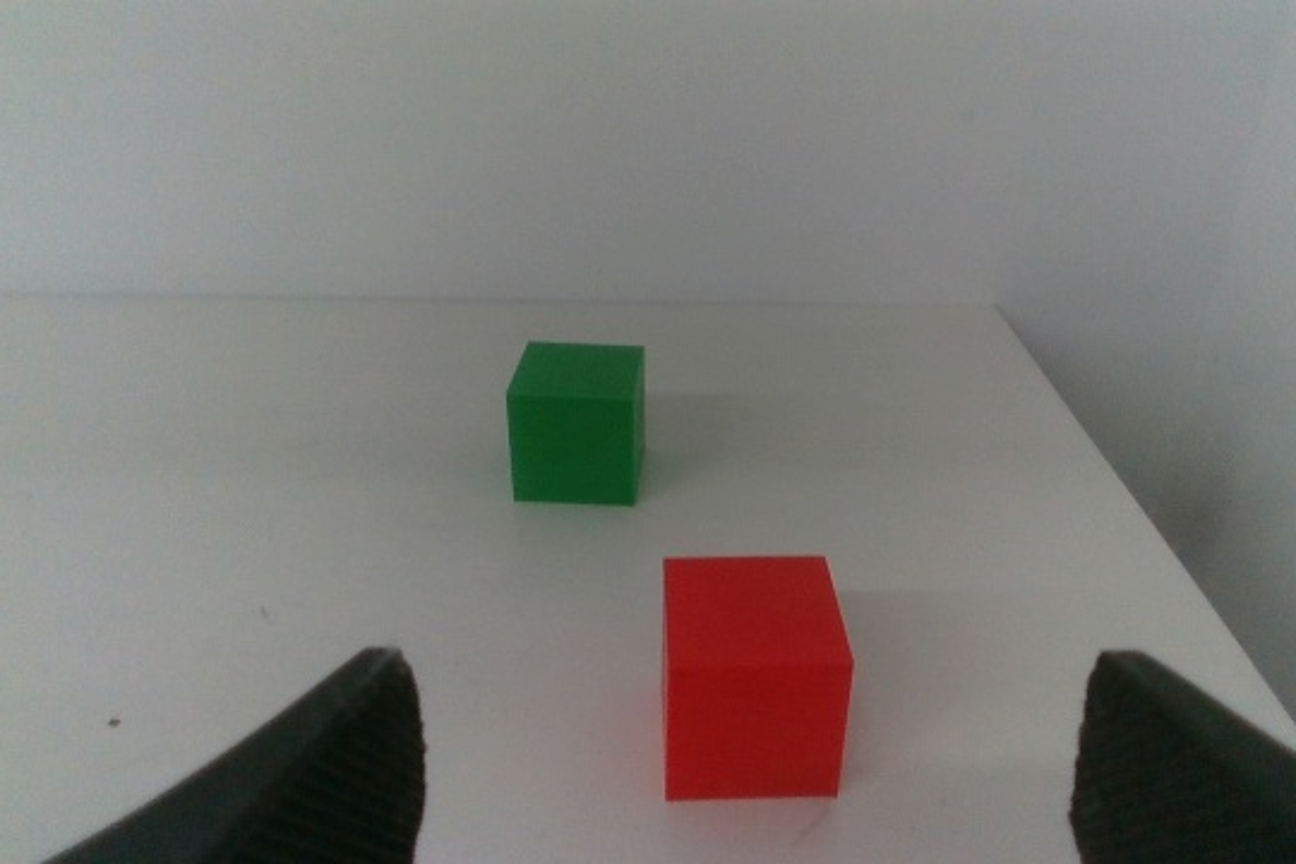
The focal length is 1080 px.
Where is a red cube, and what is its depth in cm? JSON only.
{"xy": [754, 678], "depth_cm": 28.6}
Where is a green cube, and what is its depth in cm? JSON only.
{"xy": [577, 421], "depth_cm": 42.8}
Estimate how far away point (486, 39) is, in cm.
56.4
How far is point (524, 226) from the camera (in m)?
0.613
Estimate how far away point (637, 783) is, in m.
0.314
